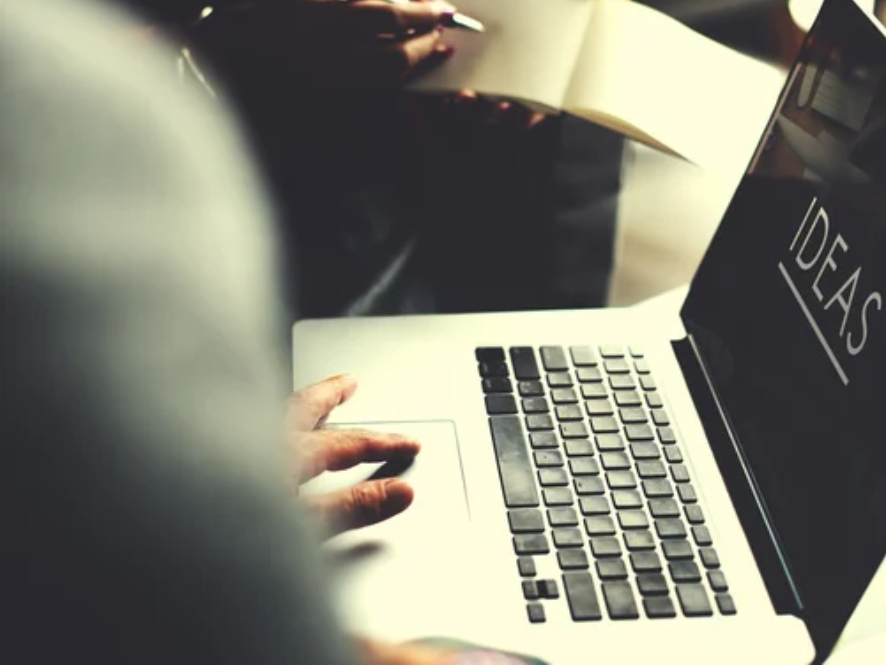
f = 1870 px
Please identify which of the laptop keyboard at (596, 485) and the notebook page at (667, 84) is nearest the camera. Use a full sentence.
Checking the laptop keyboard at (596, 485) against the notebook page at (667, 84), the one with less depth is the laptop keyboard.
